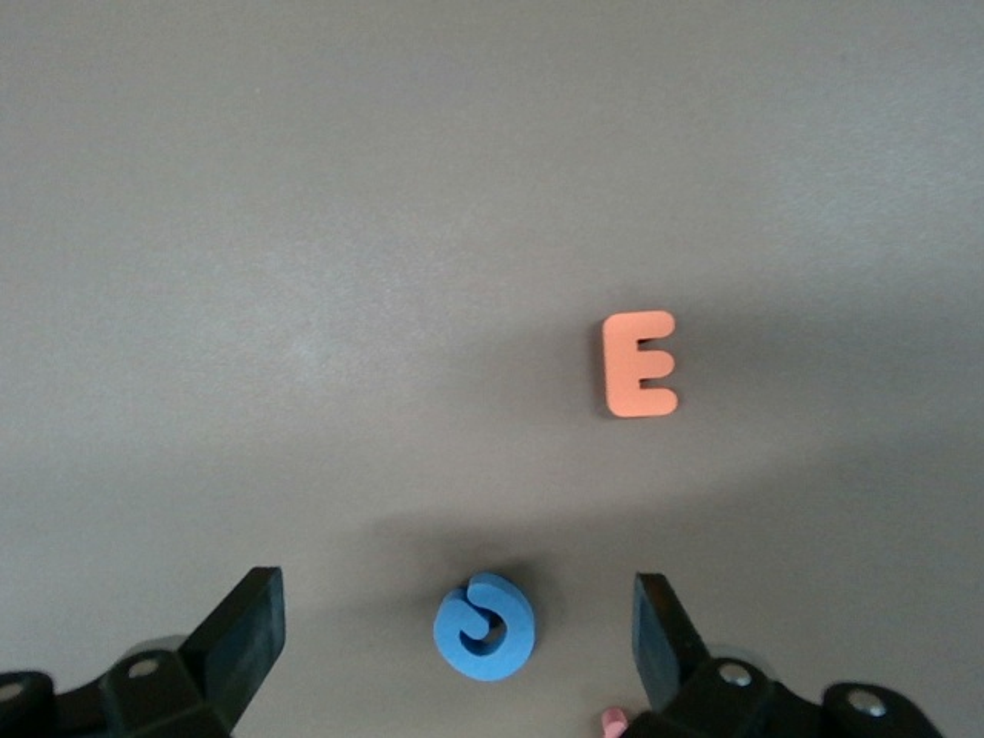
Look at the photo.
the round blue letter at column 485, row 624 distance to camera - 191 mm
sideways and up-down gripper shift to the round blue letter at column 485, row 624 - right 7 mm / down 20 mm
